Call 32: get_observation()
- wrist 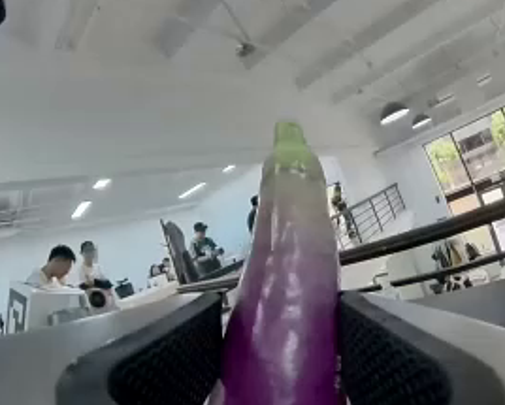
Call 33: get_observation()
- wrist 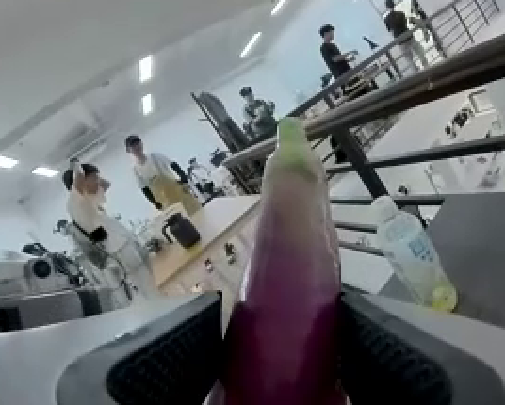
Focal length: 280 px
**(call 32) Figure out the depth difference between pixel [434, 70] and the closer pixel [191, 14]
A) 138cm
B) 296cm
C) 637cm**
B

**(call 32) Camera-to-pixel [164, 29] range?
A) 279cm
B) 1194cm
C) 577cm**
A

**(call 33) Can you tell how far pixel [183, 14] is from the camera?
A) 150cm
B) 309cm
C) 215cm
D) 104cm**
C

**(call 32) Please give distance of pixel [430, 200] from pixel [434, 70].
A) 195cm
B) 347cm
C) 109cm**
B

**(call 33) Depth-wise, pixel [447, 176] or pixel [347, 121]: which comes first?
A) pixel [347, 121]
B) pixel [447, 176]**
A

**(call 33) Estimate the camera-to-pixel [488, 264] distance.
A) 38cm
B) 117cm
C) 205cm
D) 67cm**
A

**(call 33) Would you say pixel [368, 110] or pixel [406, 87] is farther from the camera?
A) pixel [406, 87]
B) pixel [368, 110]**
B

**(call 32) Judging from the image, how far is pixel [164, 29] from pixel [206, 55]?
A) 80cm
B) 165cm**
A

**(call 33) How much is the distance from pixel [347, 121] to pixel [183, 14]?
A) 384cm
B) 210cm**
B

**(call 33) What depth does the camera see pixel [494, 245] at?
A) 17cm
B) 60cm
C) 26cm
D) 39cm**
D

